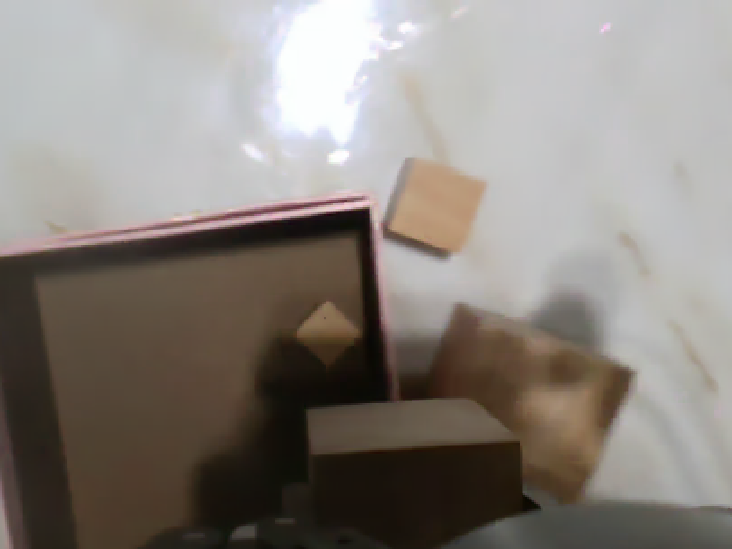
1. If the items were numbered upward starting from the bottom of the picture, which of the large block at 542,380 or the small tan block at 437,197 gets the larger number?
the small tan block
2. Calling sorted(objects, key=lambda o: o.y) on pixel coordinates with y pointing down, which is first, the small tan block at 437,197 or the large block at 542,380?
the small tan block
